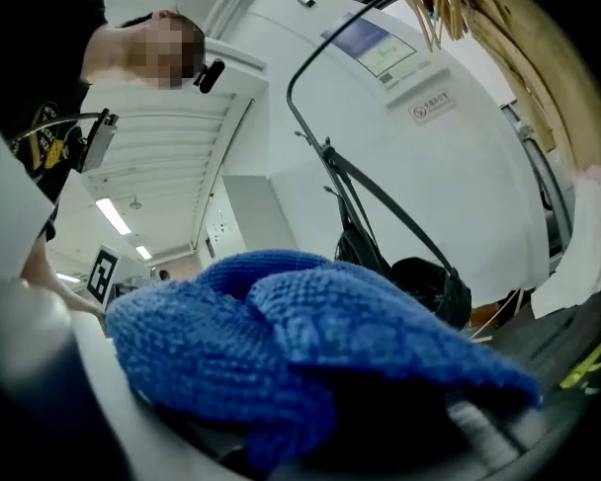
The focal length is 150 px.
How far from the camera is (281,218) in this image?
1259 millimetres

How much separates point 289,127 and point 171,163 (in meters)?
1.87

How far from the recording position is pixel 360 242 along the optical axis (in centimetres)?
44.1

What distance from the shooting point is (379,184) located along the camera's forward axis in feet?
2.45

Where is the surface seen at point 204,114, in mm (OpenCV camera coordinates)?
(-1124, -1455, 1222)

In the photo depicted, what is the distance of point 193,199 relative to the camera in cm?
269.1

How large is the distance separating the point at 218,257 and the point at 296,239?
34.33 inches

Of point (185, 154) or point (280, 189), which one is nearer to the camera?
point (280, 189)

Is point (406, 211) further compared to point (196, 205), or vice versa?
point (196, 205)

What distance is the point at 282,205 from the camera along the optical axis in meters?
1.30

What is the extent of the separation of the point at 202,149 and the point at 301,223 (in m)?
1.90

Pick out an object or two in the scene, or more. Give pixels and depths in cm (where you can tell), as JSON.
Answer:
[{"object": "cloth", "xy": [302, 351]}, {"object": "pole", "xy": [378, 195], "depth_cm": 39.6}]

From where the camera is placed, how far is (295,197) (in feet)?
3.87

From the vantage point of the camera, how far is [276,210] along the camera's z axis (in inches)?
49.25

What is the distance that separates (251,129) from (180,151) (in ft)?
3.74

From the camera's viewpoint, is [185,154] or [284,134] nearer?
[284,134]

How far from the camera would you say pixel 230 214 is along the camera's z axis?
102.8cm

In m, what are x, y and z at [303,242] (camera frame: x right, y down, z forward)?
(0.029, 0.017, 1.241)
